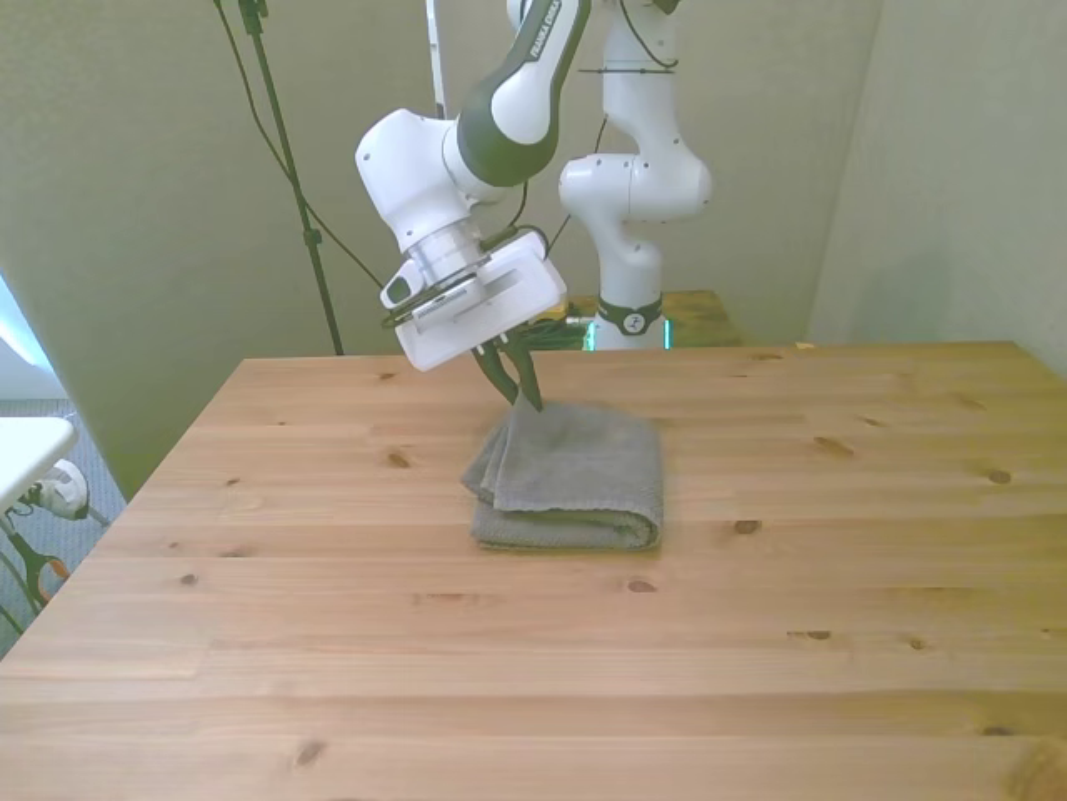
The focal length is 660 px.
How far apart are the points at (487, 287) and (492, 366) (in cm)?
9.0
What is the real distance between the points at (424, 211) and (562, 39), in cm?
22.4
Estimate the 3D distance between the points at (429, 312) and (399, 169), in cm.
15.5
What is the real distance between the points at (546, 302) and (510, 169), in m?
0.138
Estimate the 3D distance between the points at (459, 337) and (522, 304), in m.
0.085
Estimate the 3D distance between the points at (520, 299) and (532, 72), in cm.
22.1
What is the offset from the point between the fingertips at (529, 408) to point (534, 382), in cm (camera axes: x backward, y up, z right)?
1.1, 2.9, 0.6
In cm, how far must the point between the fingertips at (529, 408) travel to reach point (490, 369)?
6.4
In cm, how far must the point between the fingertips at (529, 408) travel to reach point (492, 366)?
6.5
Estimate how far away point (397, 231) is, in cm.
69.5
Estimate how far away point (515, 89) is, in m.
0.626
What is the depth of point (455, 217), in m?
0.687
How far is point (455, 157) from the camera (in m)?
0.674
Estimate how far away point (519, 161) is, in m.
0.634
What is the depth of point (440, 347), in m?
0.746
